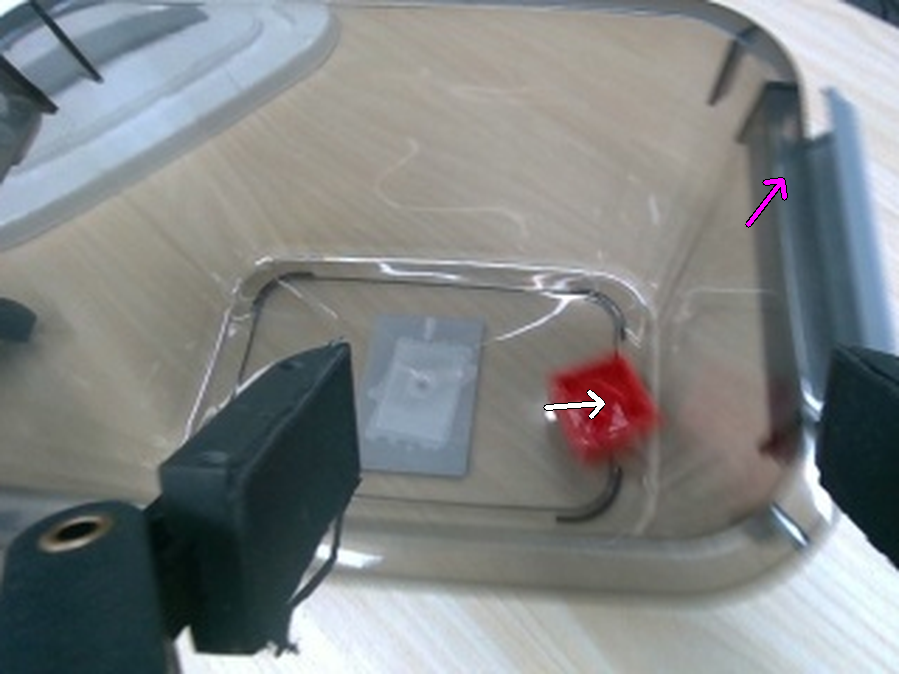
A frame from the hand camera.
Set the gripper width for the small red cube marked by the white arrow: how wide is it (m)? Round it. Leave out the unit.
0.04
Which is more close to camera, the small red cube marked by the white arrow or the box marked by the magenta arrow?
box
